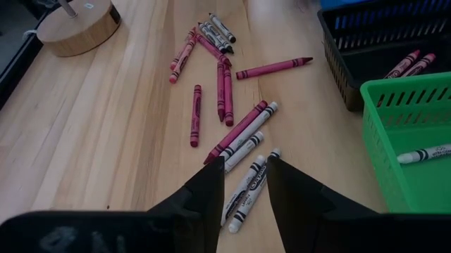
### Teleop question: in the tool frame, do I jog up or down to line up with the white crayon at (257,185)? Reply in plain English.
To aim directly at the white crayon at (257,185), the end effector must shift, in its own frame, down.

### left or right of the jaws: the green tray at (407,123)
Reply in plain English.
In the photo, the green tray is found to the right of the gripper.

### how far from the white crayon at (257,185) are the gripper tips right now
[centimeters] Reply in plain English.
Measured from the fingertips, the white crayon at (257,185) is 9.2 cm away.

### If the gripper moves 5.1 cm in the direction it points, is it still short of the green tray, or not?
Yes.

